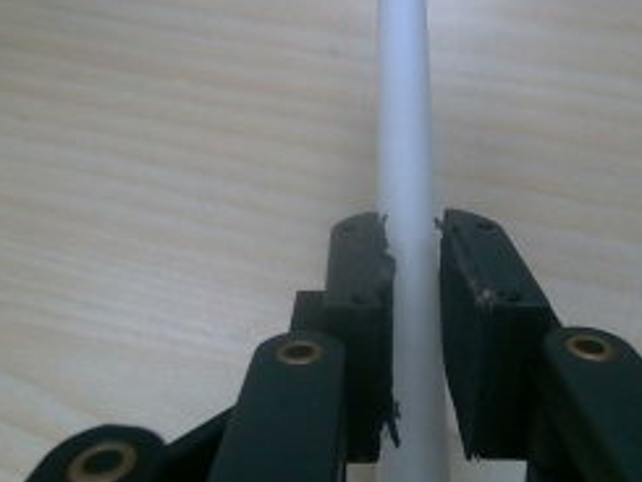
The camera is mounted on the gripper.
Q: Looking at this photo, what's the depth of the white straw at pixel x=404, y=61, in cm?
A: 12.2 centimeters
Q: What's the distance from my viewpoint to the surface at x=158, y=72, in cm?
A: 19.1 centimeters
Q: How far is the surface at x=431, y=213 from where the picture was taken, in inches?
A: 4.0 inches
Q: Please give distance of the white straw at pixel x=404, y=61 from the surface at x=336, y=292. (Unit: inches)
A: 2.6 inches
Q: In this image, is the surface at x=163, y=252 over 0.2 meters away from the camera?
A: no
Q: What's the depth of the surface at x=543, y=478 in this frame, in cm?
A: 7.0 centimeters
